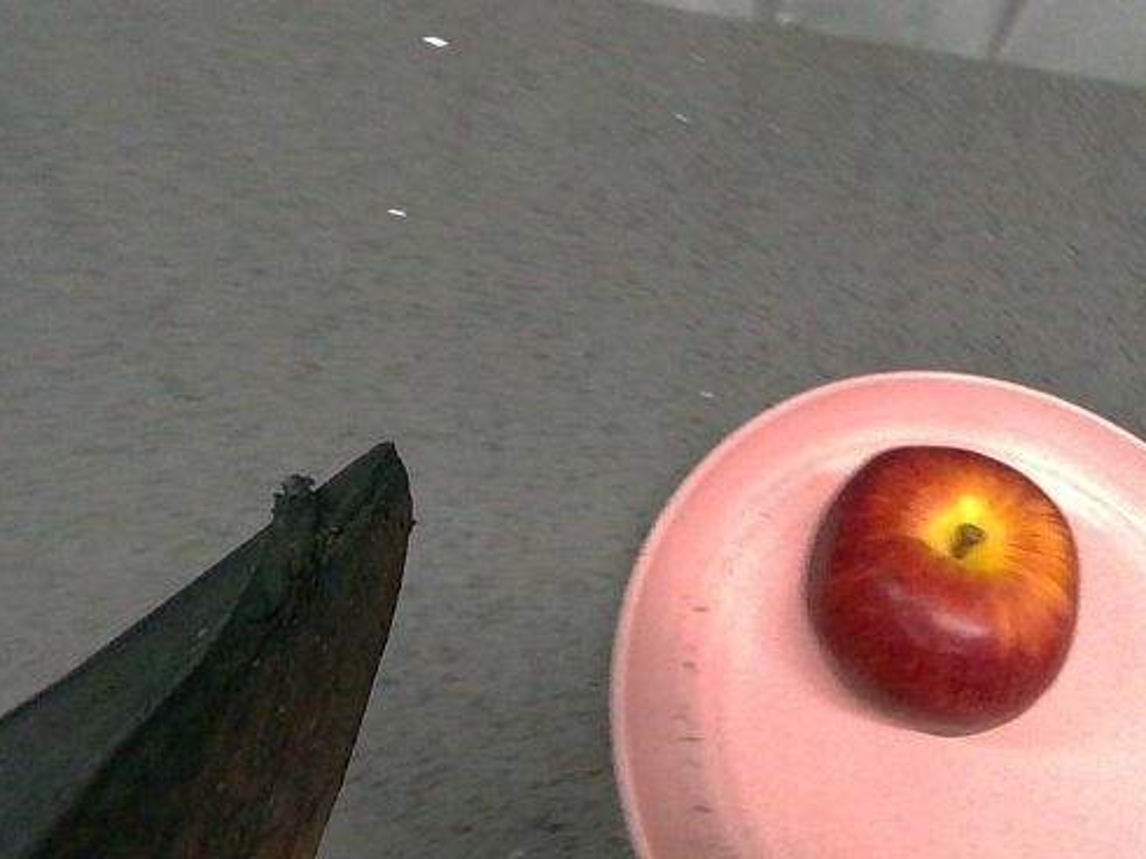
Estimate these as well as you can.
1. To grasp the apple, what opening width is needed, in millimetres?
About 73 mm
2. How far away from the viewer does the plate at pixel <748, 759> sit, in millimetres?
About 276 mm
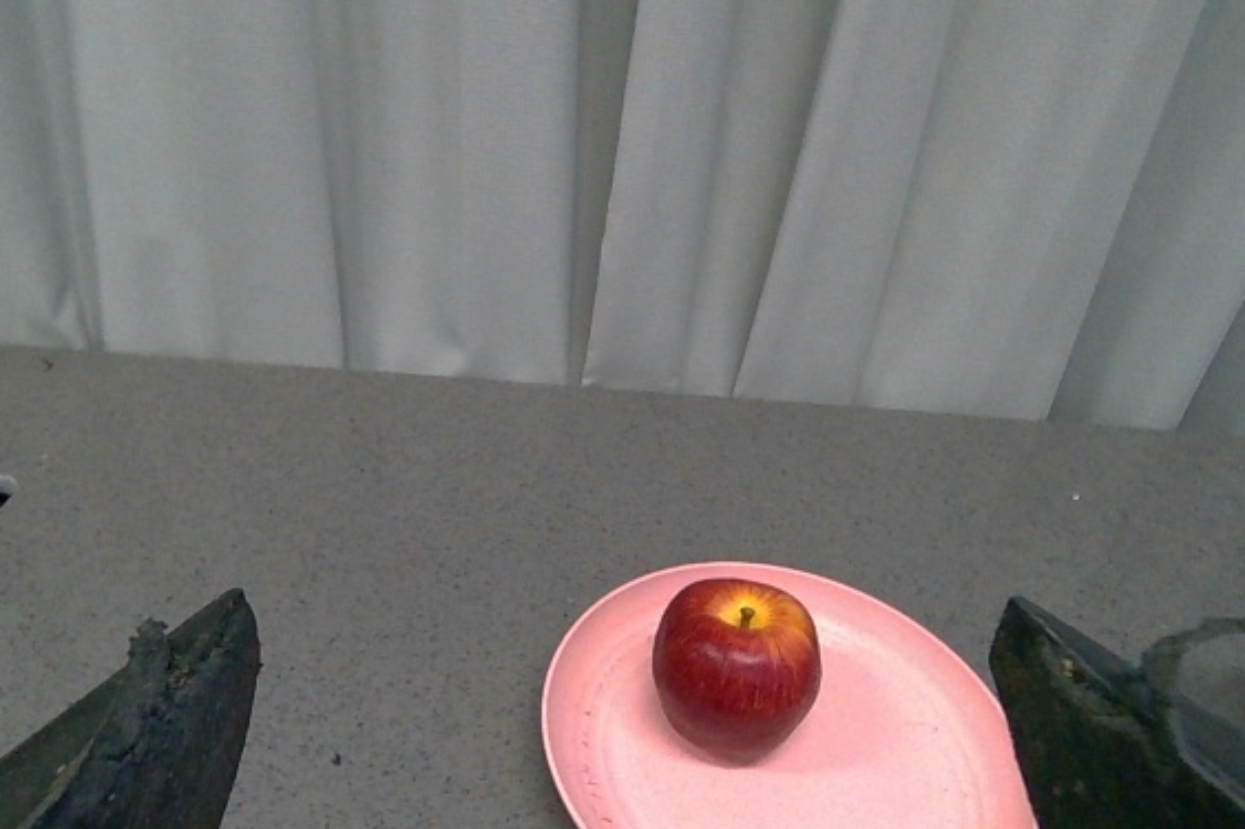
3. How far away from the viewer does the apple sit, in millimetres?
About 391 mm
